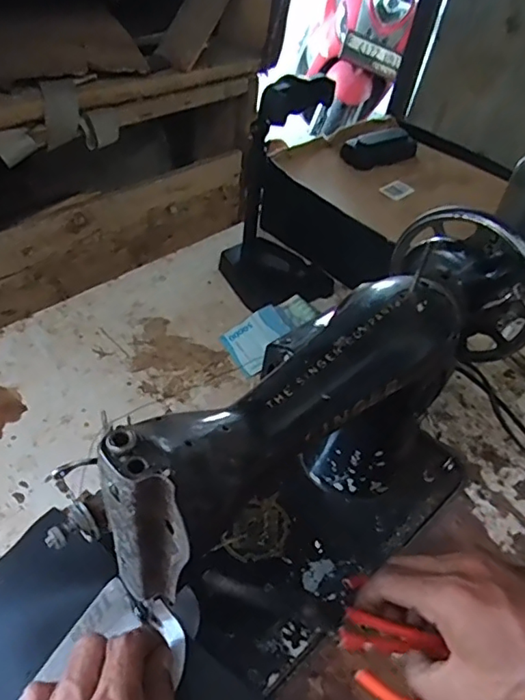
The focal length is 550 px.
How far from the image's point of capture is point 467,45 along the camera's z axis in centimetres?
81.4

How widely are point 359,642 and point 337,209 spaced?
0.444m

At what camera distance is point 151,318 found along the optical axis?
599 mm

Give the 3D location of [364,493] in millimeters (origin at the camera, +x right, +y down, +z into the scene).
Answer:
(88, 123, 471)

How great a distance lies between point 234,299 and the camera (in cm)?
63.1

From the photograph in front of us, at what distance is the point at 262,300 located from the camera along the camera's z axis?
2.058 feet

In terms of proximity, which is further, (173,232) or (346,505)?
(173,232)

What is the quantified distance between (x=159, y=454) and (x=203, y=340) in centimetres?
33.1

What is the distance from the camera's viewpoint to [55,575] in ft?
1.280

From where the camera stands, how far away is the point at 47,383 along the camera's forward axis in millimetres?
523

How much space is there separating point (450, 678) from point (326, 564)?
5.09 inches

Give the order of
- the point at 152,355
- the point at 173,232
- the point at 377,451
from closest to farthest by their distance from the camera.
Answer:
the point at 377,451, the point at 152,355, the point at 173,232

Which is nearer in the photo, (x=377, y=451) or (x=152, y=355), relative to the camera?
(x=377, y=451)

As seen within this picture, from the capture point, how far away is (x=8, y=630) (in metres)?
0.366

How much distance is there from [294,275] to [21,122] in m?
0.348

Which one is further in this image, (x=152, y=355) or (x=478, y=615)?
(x=152, y=355)

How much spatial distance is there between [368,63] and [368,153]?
66.72 inches

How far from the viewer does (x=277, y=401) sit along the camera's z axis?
319 mm

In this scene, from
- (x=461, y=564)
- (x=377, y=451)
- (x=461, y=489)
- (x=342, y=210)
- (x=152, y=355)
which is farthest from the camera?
(x=342, y=210)

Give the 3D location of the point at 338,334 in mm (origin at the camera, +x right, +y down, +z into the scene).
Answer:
(49, -10, 351)

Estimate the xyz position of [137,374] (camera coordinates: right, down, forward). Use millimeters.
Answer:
(-124, 24, 541)

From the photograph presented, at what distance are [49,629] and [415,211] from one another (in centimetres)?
57.5

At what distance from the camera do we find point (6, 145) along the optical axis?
57.9 centimetres
